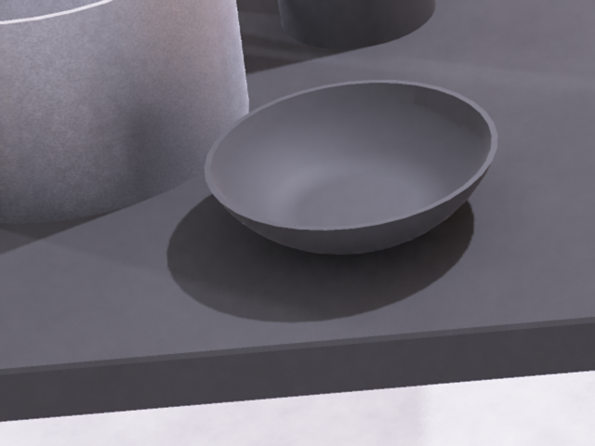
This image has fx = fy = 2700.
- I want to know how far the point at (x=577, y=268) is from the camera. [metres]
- Roughly 1.27 m.
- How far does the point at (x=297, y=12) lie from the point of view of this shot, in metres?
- Roughly 1.49 m.
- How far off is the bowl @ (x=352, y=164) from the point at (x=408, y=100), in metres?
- Roughly 0.04 m.
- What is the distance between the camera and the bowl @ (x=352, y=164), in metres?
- Roughly 1.36 m.
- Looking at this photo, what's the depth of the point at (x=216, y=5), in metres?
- Roughly 1.37 m.
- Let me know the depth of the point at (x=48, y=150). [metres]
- Roughly 1.34 m.
